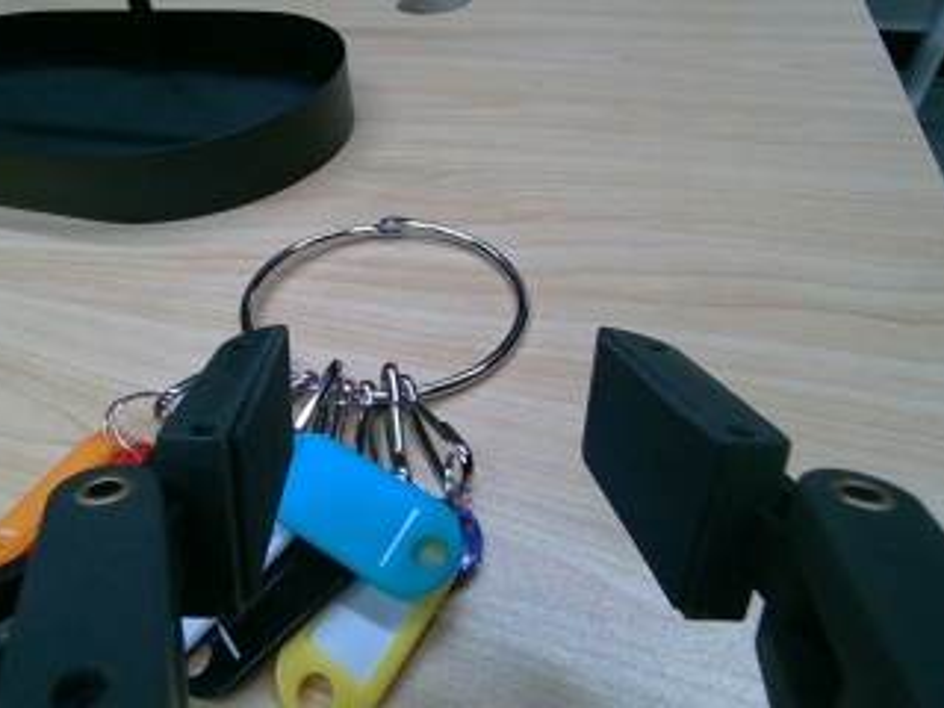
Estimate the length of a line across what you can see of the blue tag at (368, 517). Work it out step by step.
Physical size: about 2.0 cm
Endpoints: (342, 564), (392, 477)
Size in pixels = sqrt((392 - 342)^2 + (564 - 477)^2) = 100 px
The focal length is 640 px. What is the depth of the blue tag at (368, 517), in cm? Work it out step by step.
Distance = focal length * physical size / size in pixels = 640 * 2.0 / 100 = 12.8 cm
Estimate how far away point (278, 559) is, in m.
0.135
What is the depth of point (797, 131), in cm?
26.1
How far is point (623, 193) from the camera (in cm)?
24.0
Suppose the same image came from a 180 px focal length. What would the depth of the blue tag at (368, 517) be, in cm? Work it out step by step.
Distance = focal length * physical size / size in pixels = 180 * 2.0 / 100 = 3.6 cm
